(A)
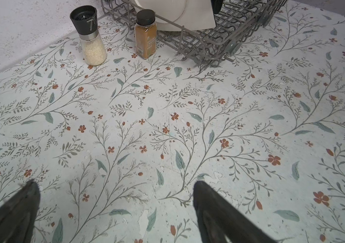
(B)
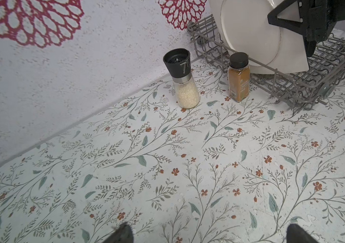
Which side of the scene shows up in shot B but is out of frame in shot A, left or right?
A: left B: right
A
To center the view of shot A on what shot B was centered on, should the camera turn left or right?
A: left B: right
A
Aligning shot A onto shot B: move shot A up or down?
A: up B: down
B
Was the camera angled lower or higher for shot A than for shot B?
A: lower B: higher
A
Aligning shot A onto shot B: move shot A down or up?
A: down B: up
A
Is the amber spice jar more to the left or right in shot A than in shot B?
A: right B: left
B
